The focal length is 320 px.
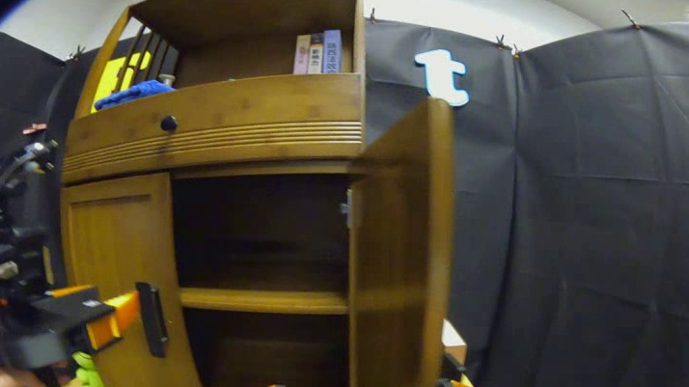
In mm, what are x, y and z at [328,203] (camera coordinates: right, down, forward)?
(-42, 28, 810)

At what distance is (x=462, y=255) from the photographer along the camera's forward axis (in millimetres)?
1009

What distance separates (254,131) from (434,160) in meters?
0.33

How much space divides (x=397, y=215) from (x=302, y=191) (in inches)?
25.17

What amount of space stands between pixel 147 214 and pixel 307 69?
0.47m

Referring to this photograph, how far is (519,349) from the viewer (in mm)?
852

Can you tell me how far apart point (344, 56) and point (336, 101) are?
1.168 feet

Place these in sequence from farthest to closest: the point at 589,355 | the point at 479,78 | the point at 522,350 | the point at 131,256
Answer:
the point at 479,78
the point at 522,350
the point at 589,355
the point at 131,256

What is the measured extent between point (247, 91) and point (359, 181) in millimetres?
238

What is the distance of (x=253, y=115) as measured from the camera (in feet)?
1.36

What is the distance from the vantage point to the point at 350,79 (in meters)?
0.42

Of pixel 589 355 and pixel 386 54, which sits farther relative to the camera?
pixel 386 54

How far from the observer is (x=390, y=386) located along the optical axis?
0.18 m

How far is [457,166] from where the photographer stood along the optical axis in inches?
40.21

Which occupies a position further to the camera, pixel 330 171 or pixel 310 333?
pixel 310 333

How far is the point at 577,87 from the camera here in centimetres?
78.3

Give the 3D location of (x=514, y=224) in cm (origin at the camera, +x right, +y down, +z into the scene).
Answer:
(63.0, 10.7, 102.1)

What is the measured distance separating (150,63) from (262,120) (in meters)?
0.59

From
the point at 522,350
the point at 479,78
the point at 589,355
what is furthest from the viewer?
the point at 479,78

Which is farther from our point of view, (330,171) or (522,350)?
(522,350)

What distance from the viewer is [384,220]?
8.70 inches

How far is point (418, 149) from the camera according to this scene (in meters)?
0.15

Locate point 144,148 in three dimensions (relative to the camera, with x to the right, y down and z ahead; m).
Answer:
(-0.308, -0.095, 0.408)
